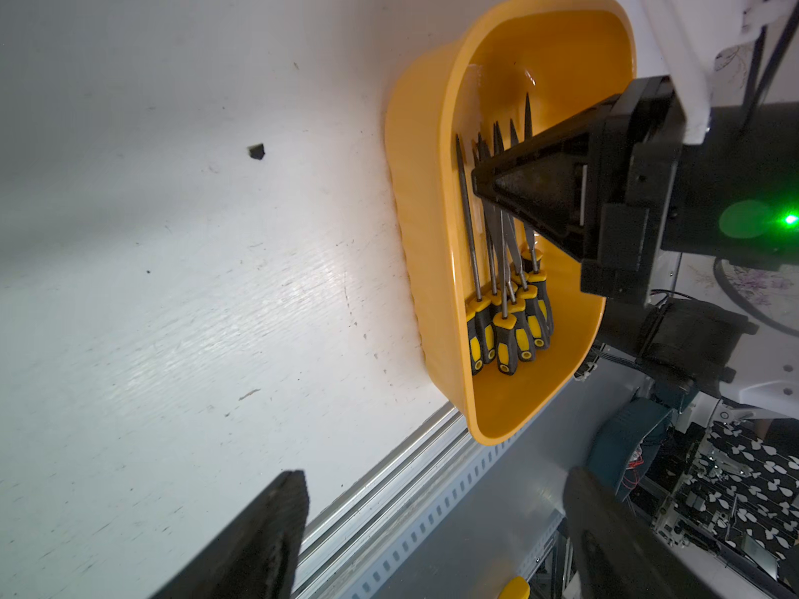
Depth-wise, along the approach, the tray @ [421, 249] lies in front of the fingers by 11.4 cm.
To aim the arm at the tray @ [421, 249], jog it 1.0 cm to the left and 2.5 cm up.
